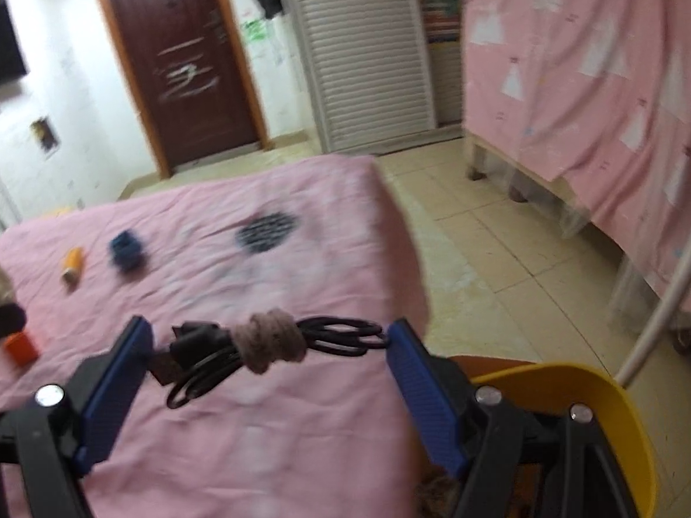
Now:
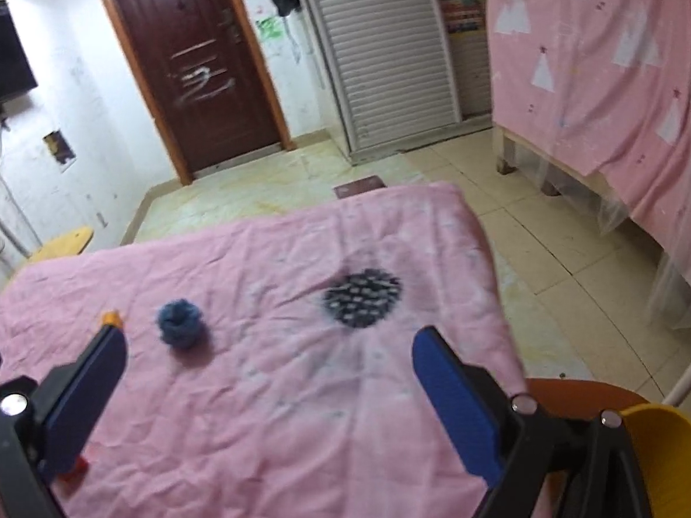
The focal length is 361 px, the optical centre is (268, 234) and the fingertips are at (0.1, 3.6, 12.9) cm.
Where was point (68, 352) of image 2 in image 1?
[38, 281]
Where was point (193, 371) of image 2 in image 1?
[131, 284]
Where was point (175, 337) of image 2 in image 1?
[120, 259]
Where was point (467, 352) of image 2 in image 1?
[340, 268]
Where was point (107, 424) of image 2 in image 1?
[61, 324]
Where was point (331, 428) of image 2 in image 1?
[219, 313]
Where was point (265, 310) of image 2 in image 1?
[192, 242]
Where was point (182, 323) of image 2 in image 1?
[126, 246]
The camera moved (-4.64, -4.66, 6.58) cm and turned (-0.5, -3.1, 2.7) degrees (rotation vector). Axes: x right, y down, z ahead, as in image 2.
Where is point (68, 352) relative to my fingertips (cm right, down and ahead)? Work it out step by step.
Match in image 1: (38, 281)
Lens distortion: too large to triangulate
Depth by eye ≈ 27.3 cm
Right of the camera ≈ -17.8 cm
Down from the camera ≈ 10.5 cm
Offset = (right, down, depth) - fingertips = (-17.8, 10.5, 27.3) - (0.1, 3.6, 12.9) = (-17.9, 6.9, 14.4) cm
Between the fingers? no
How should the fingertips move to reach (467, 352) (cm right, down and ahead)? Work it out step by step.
Match in image 1: (340, 268)
Lens distortion: too large to triangulate
Depth by eye ≈ 16.4 cm
Right of the camera ≈ 10.6 cm
Down from the camera ≈ 6.3 cm
Offset = (right, down, depth) - fingertips = (10.6, 6.3, 16.4) - (0.1, 3.6, 12.9) = (10.5, 2.7, 3.5) cm
Between the fingers? no
